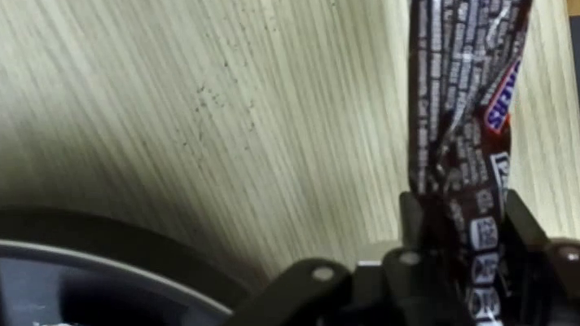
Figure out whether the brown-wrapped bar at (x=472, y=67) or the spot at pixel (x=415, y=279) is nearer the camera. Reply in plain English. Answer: Comparing how far the spot at pixel (x=415, y=279) and the brown-wrapped bar at (x=472, y=67) are from the camera, the nearer is the spot at pixel (x=415, y=279).
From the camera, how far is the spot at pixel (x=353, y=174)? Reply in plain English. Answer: The distance from the camera to the spot at pixel (x=353, y=174) is 25.3 cm.
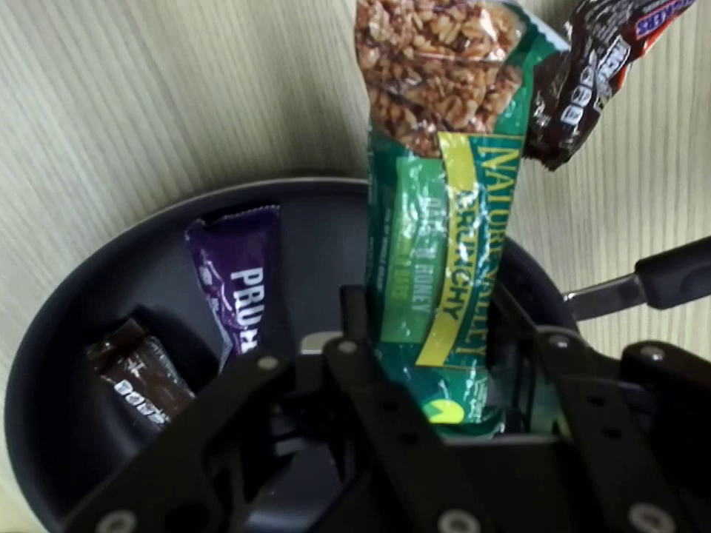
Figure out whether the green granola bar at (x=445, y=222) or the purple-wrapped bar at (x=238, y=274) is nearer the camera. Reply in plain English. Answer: Comparing how far the purple-wrapped bar at (x=238, y=274) and the green granola bar at (x=445, y=222) are from the camera, the nearer is the green granola bar.
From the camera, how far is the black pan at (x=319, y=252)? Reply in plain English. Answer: The distance from the camera to the black pan at (x=319, y=252) is 28.2 cm.
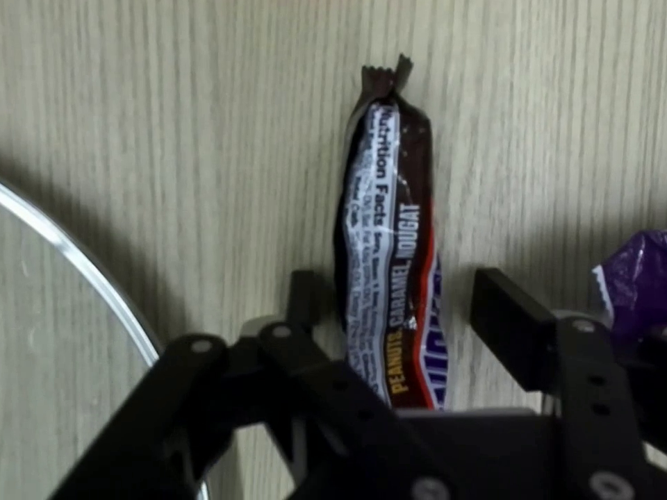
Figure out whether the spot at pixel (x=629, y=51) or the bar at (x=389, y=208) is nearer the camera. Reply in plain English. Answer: Comparing how far the bar at (x=389, y=208) and the spot at pixel (x=629, y=51) are from the camera, the nearer is the bar at (x=389, y=208).
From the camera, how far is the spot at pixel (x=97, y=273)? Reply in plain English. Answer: The distance from the camera to the spot at pixel (x=97, y=273) is 15.5 cm.
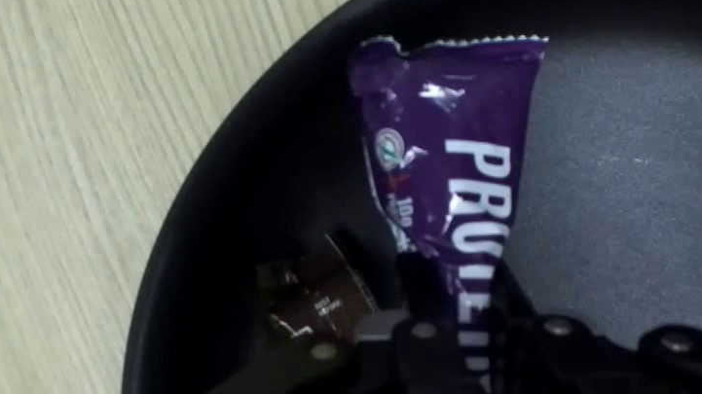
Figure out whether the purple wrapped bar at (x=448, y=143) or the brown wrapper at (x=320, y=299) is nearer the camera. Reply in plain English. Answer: Comparing how far the brown wrapper at (x=320, y=299) and the purple wrapped bar at (x=448, y=143) are from the camera, the nearer is the purple wrapped bar.
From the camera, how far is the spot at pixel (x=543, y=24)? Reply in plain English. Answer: The distance from the camera to the spot at pixel (x=543, y=24) is 21.9 cm.
